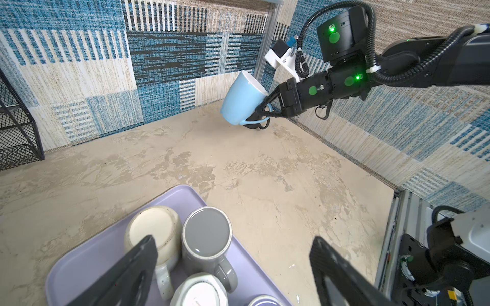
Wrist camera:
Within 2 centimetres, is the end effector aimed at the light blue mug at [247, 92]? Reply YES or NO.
NO
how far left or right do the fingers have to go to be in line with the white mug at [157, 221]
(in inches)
4.8 inches to the left
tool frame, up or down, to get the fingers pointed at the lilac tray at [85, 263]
down
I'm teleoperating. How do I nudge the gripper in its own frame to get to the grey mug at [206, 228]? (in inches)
1.6 inches to the left, 5.3 inches down and 4.8 inches forward
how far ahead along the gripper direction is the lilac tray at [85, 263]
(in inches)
4.8 inches
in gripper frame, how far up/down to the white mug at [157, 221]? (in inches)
5.3 inches down
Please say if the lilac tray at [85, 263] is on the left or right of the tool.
left
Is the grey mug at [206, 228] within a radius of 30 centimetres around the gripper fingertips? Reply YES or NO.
YES
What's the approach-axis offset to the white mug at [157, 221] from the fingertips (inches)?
5.4 inches
